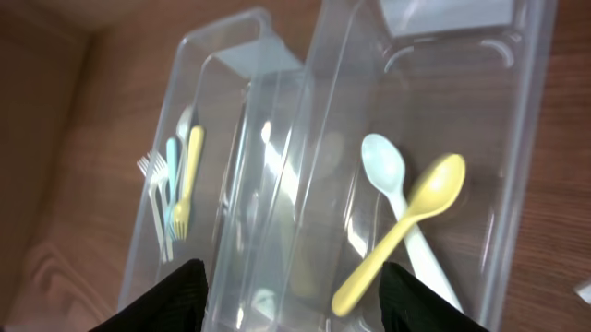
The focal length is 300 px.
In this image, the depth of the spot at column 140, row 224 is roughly 47.0 cm.
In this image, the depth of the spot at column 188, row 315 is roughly 8.1 cm.
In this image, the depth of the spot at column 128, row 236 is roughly 48.3 cm.
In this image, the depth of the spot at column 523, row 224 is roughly 20.2 cm.
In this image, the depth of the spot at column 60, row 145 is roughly 76.8 cm.
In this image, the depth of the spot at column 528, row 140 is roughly 21.0 cm.
